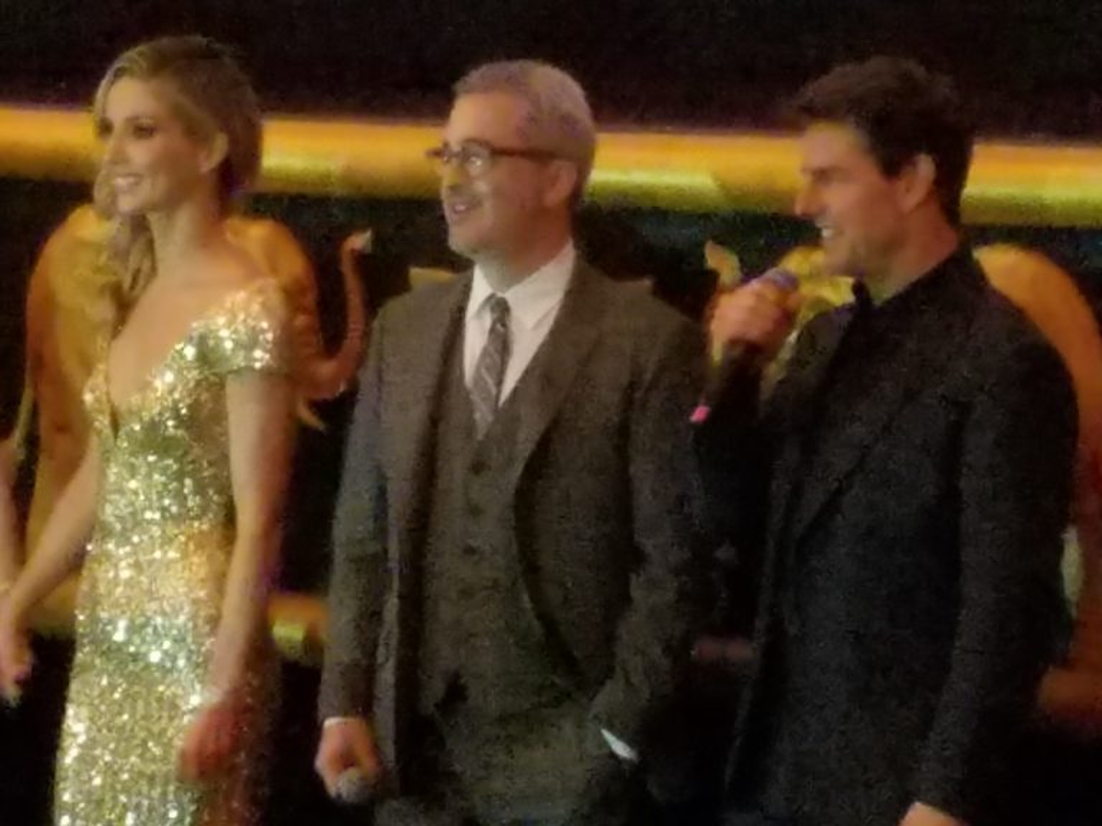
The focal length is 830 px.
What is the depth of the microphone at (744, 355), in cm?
103.0
